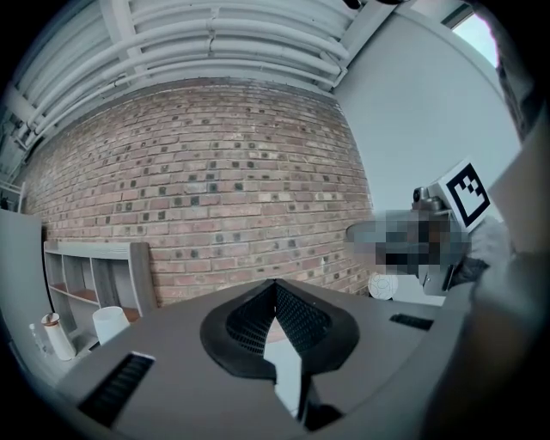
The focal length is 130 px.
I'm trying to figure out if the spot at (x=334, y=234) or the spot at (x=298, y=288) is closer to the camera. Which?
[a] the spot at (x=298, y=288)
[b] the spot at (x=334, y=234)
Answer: a
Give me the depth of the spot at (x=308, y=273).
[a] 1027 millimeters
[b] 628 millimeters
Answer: b
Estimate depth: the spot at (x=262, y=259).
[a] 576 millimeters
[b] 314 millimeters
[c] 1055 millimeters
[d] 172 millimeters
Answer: a
